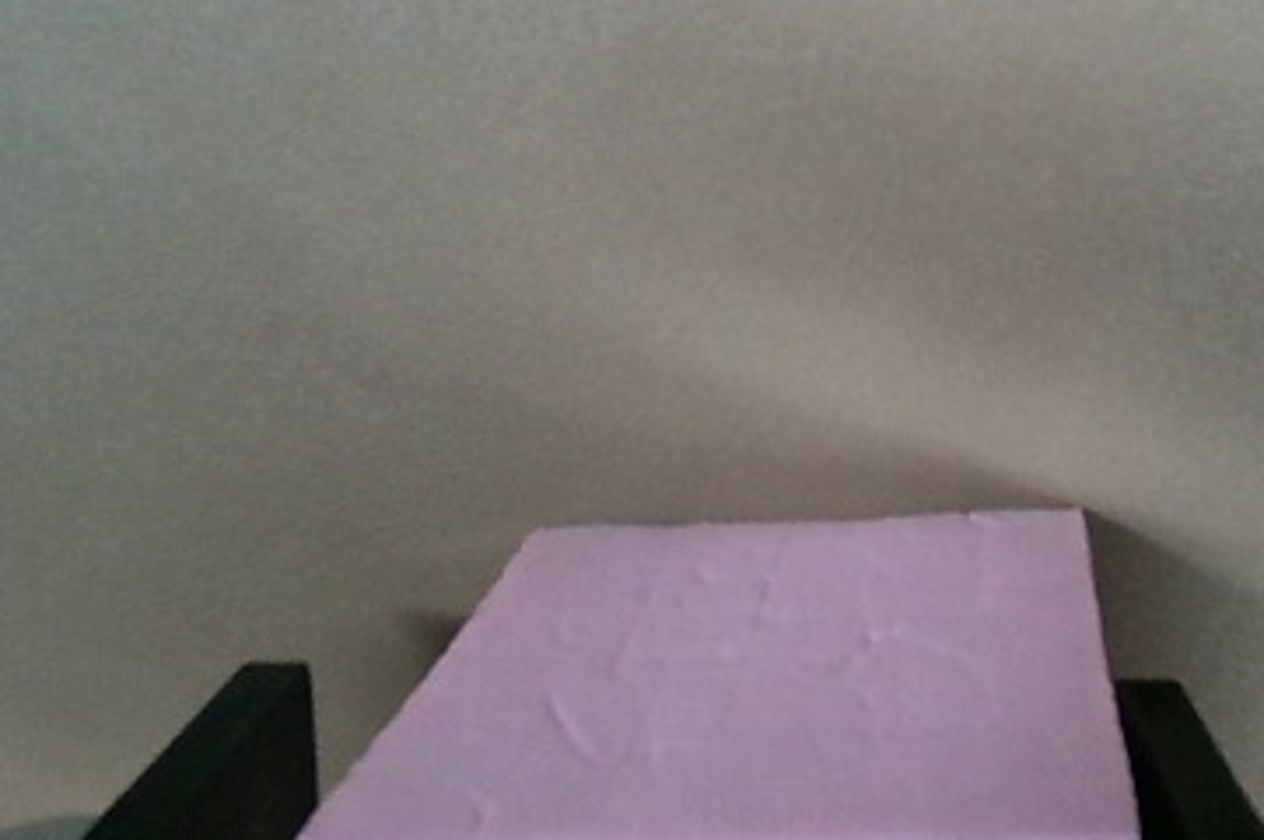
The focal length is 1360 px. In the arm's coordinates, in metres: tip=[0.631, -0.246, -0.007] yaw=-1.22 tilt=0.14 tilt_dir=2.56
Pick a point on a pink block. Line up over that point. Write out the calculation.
Pink block: pixel (754, 792)
Where the gripper would land: (713, 745)
Offset right in the picture ≈ 0.013 m
Offset up in the picture ≈ 0.026 m (measured in the arm's xy plane; from this camera angle, the point appears below the landing spot)
Picture right, in the arm's axes = (cos(yaw), sin(yaw)) = (cos(-1.22), sin(-1.22)) = (0.344, -0.939)
Picture up, in the arm's axes = (-sin(yaw), cos(yaw)) = (0.939, 0.344)
Move = offset right × picture right + offset up × picture up = 0.013 × (0.344, -0.939) + 0.026 × (0.939, 0.344) = (0.029, -0.003) m
Target = tip + move = (0.631, -0.246) + (0.029, -0.003) = (0.660, -0.249) m
Length of the move = √(0.029² + (-0.003)²) = 0.029 m
Lined up before the move (within 0.02 m)? 0.029 ≥ 0.02, so no
